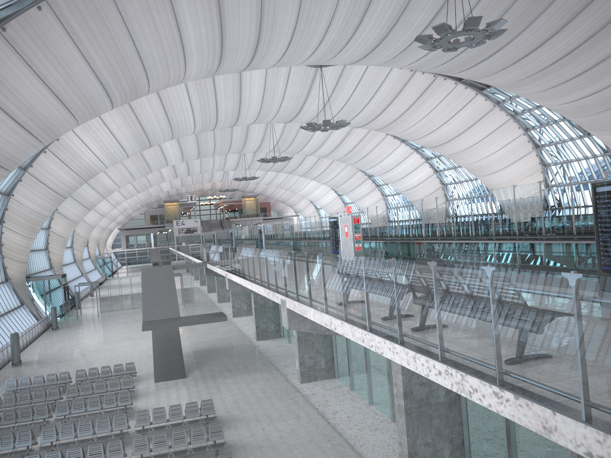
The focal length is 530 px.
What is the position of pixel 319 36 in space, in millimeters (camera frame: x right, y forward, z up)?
(769, 29011, 10583)

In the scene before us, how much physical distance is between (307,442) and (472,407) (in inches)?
218

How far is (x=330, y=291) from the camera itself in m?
8.91

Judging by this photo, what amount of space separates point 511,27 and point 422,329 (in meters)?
29.4

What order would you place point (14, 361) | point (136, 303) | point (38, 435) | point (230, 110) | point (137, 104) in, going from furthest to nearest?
1. point (136, 303)
2. point (230, 110)
3. point (137, 104)
4. point (14, 361)
5. point (38, 435)

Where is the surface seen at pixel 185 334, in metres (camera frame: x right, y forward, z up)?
(-8.04, 35.54, -7.11)

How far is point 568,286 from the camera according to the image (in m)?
3.76

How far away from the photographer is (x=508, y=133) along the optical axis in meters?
50.3

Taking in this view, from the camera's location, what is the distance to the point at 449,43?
932 inches

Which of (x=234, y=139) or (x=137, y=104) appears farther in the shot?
(x=234, y=139)

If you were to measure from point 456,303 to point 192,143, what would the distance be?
192ft

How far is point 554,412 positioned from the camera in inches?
158

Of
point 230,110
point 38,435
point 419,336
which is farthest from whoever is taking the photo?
point 230,110

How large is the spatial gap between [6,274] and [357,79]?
32.2 meters

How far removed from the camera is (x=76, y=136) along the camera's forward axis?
39.2 meters

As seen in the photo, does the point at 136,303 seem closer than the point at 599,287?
No

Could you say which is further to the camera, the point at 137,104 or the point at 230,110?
the point at 230,110

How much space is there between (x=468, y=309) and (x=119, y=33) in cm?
2285

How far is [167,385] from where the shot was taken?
2357 centimetres

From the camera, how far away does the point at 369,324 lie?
737cm

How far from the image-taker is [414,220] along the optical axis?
62.1 ft

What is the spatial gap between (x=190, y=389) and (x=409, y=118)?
117 feet

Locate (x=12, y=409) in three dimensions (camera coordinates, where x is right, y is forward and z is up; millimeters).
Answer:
(-10461, 18913, -6473)
